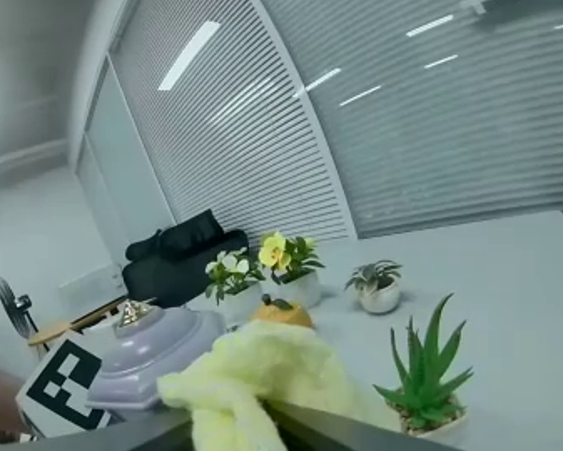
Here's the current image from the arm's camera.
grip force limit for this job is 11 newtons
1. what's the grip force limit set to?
11 newtons
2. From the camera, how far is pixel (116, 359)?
8.1 cm
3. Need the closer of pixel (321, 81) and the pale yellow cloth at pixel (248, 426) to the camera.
The pale yellow cloth at pixel (248, 426)
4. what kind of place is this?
it looks like an office, with things set out on a pale tabletop.
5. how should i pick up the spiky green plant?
gently, by its pot
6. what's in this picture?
a gripper camera view of a pale yellow cloth, a lilac container and several small potted plants, with a black chair and striped glass panels behind.
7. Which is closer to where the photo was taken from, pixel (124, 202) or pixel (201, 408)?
Pixel (201, 408)
